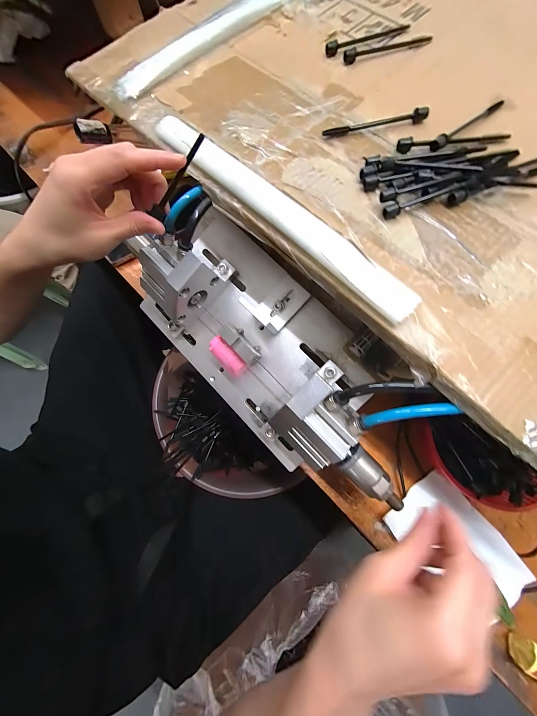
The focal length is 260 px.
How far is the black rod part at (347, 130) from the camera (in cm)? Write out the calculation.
Edge pixels: (324, 137), (429, 112)
Actual size ~ 10.2 cm
Size in the image = sqrt((429 - 324)**2 + (137 - 112)**2) = 108 px
Distance = focal length * actual size / size in the image = 260 * 10.2 / 108 = 24.6 cm
